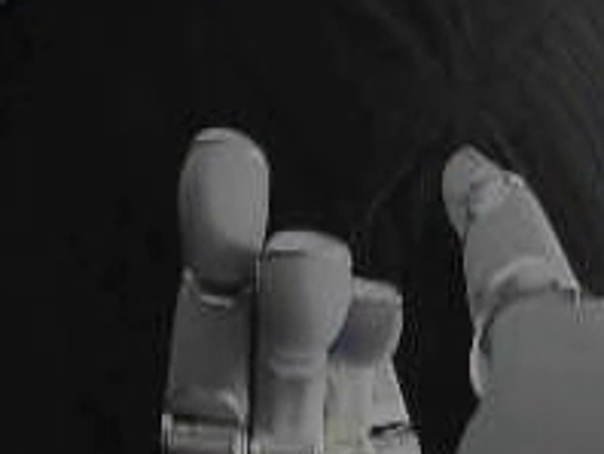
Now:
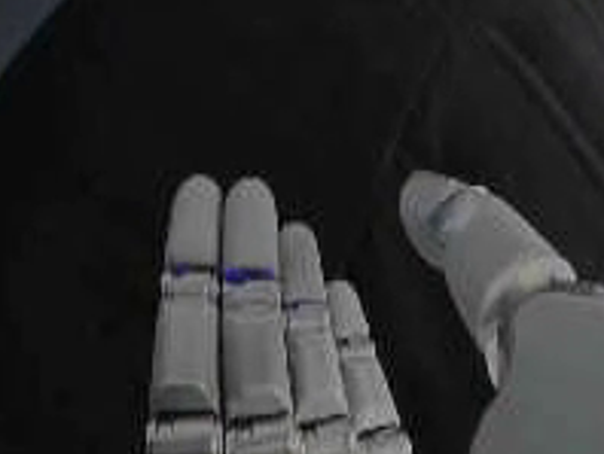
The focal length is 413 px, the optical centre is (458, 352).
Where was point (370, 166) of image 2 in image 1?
[349, 221]
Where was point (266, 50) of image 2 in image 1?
[273, 77]
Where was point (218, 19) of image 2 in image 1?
[234, 32]
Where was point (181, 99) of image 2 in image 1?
[180, 94]
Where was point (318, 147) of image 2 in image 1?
[302, 187]
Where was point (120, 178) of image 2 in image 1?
[104, 148]
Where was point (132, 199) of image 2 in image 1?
[110, 173]
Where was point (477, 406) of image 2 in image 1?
out of view
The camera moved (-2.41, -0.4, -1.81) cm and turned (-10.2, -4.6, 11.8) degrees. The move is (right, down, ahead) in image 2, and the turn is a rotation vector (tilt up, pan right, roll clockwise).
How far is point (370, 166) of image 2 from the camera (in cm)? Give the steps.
Match in image 1: (349, 221)
Lens distortion: too large to triangulate
Depth by eye ≈ 59.3 cm
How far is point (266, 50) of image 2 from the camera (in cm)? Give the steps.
Match in image 1: (273, 77)
Lens distortion: too large to triangulate
Depth by eye ≈ 50.4 cm
